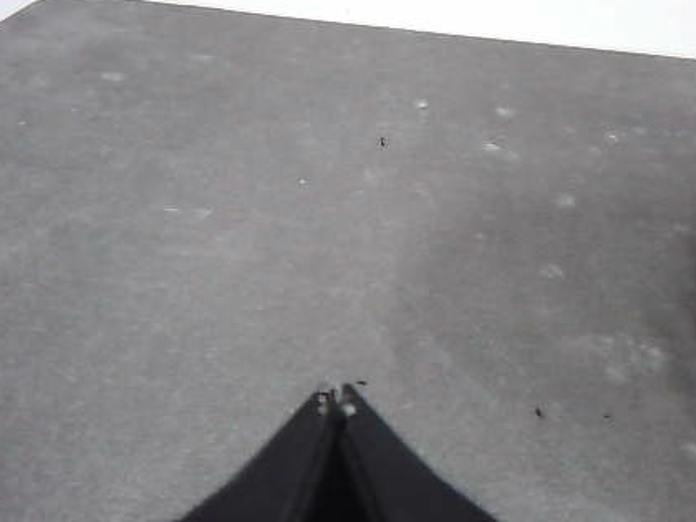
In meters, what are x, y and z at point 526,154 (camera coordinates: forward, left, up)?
(0.521, -0.123, 0.073)

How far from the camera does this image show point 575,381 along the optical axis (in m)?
0.324

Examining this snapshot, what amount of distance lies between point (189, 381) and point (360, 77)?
0.388 m

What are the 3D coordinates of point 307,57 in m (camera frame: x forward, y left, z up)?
(0.661, 0.036, 0.180)

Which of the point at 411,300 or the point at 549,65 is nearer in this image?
the point at 411,300

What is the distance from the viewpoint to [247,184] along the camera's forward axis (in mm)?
449

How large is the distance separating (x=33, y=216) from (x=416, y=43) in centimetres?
44.2

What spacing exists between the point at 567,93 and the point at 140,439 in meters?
0.490

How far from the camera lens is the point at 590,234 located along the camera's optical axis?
0.434 m

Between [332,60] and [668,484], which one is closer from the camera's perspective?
[668,484]

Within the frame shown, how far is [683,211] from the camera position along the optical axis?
18.46 inches

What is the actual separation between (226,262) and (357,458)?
283 millimetres

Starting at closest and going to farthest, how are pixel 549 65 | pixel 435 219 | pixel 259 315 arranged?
1. pixel 259 315
2. pixel 435 219
3. pixel 549 65

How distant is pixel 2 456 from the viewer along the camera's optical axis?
0.860 ft

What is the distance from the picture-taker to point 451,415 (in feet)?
0.986

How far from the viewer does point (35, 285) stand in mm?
345

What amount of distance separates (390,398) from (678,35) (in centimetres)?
60.3

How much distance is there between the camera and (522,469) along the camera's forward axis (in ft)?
0.919

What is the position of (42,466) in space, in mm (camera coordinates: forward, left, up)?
(260, 106, -71)

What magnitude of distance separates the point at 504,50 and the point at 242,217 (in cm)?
41.4

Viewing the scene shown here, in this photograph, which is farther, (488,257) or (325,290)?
(488,257)

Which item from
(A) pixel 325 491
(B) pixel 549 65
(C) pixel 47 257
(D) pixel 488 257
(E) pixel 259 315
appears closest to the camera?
(A) pixel 325 491

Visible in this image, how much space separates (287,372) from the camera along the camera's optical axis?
0.312 meters
